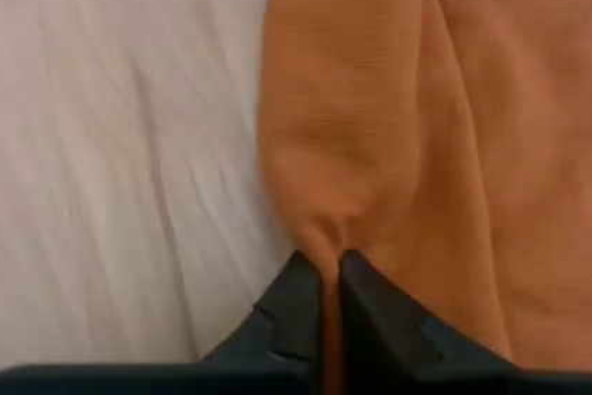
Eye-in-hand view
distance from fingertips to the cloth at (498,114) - 6.4 centimetres.
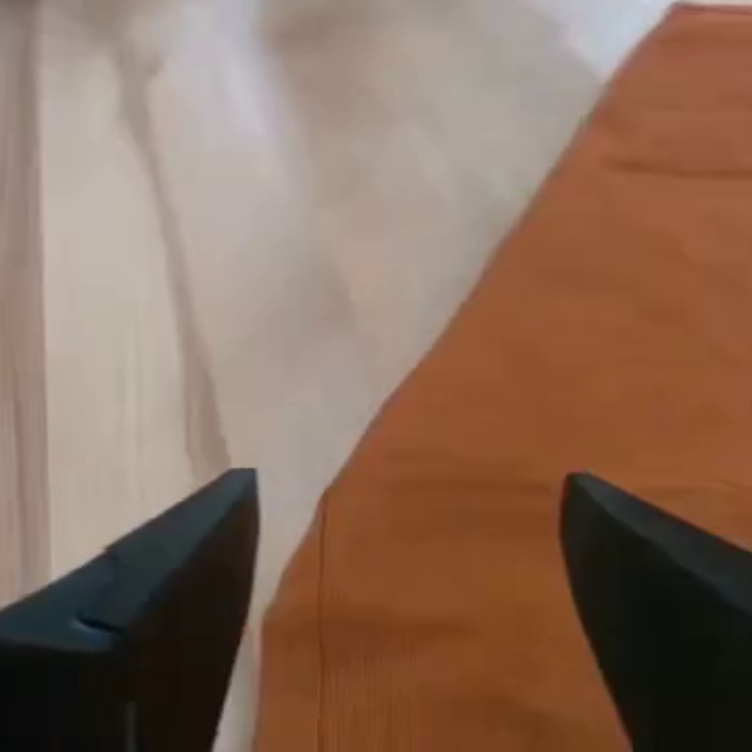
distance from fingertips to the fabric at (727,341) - 12.7 centimetres.
